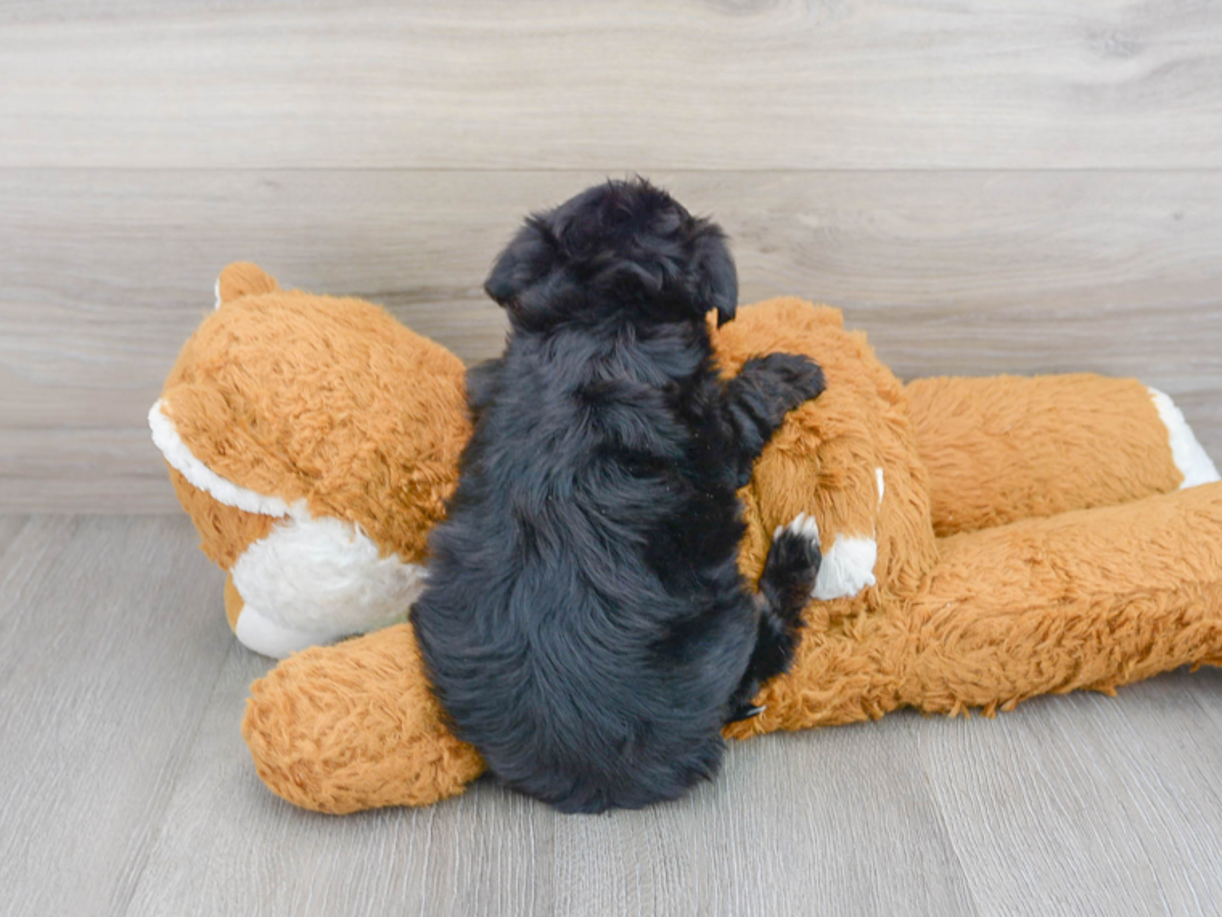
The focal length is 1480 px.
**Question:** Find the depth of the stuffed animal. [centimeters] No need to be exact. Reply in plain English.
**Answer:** From the lens, the stuffed animal is about 68 cm away.

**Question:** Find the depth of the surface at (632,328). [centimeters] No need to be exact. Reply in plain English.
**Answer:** From the lens, the surface at (632,328) is about 63 cm away.

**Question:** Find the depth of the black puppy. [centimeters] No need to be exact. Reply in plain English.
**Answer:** From the lens, the black puppy is about 61 cm away.

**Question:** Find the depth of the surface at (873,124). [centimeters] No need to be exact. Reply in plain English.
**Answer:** From the lens, the surface at (873,124) is about 79 cm away.

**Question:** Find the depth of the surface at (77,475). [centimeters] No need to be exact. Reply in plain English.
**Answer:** From the lens, the surface at (77,475) is about 88 cm away.

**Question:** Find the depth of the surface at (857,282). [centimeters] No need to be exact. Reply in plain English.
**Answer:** From the lens, the surface at (857,282) is about 82 cm away.

